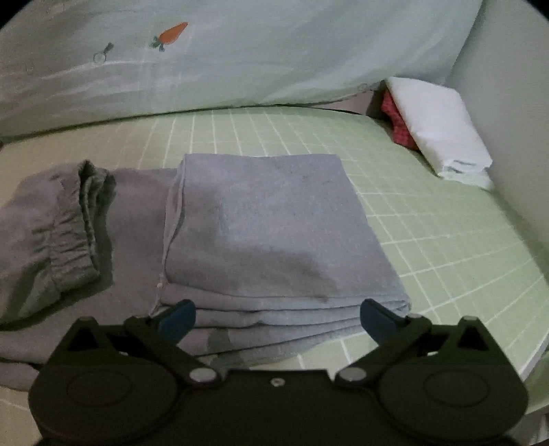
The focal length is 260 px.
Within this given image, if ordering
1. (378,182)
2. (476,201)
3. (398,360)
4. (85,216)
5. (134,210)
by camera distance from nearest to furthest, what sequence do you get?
(398,360)
(85,216)
(134,210)
(378,182)
(476,201)

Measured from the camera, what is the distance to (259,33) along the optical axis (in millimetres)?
335

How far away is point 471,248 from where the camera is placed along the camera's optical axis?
0.307 metres

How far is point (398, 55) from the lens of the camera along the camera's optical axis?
1.485ft

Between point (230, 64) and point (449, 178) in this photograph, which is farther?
point (449, 178)

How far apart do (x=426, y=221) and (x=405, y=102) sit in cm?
37.8

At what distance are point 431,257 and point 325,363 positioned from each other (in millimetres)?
196

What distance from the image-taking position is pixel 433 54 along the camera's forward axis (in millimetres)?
460

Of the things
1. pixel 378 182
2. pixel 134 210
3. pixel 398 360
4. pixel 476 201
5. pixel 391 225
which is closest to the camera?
pixel 398 360

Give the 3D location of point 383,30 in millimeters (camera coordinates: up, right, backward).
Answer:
(451, 223, -382)

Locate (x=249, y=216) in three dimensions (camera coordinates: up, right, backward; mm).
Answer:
(22, -30, -246)

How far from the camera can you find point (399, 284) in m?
0.226

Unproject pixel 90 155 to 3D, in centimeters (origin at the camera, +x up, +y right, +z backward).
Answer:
(13.4, -30.6, -31.1)

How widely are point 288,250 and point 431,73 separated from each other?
72.0 cm

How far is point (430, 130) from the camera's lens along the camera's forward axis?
47.3cm

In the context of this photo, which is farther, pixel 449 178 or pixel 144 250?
pixel 449 178

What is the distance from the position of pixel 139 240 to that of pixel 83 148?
0.288 metres

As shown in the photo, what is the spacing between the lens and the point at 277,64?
408 millimetres

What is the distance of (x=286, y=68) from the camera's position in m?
0.422

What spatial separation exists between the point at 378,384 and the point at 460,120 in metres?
0.716

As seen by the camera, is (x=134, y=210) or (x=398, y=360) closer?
(x=398, y=360)

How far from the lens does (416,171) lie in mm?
443

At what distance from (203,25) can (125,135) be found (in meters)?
0.234
